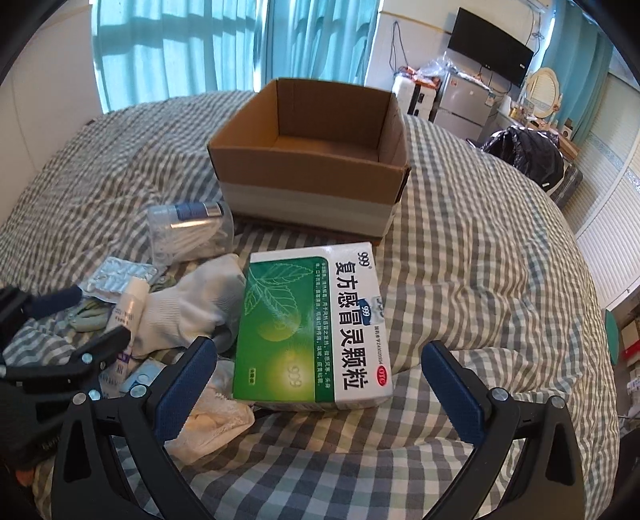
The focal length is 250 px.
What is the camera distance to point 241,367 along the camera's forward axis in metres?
0.106

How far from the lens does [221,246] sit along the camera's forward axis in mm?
243

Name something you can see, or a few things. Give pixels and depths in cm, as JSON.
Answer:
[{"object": "green medicine box", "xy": [316, 328], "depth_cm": 11.6}, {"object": "white sock", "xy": [192, 304], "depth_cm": 16.6}]

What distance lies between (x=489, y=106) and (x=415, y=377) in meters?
1.979

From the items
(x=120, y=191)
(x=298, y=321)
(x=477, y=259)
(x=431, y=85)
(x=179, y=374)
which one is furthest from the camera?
(x=431, y=85)

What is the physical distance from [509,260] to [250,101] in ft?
1.326

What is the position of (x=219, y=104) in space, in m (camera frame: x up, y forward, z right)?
(0.376, 0.438, -0.228)

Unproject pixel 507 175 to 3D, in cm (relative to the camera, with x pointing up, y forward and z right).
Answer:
(22.4, 43.4, 44.9)

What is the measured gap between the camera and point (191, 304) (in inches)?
6.52

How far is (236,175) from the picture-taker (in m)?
0.214

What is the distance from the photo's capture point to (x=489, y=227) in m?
0.300

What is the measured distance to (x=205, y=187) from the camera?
0.968ft

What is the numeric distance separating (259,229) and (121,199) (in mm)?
241

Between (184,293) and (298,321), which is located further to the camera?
(184,293)

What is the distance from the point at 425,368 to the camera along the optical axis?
0.098 m

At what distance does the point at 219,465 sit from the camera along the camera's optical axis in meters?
0.110

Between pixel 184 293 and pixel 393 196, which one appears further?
pixel 393 196

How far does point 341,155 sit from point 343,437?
0.369 meters
